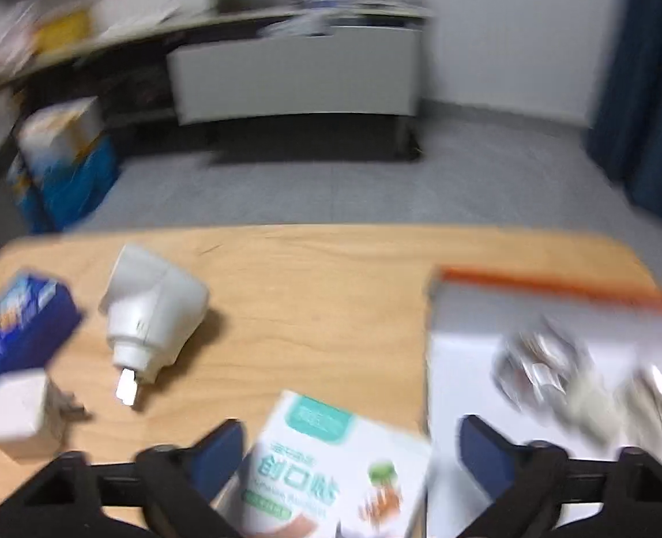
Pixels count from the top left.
The distance between the camera and the spot at pixel (443, 178) comes out to 116 cm.
The distance between the camera and the spot at pixel (213, 312) comes out to 25 cm.
The distance between the camera and the spot at pixel (341, 116) comes out to 148 cm.
The distance between the camera and the spot at pixel (79, 182) comes out to 102 cm.
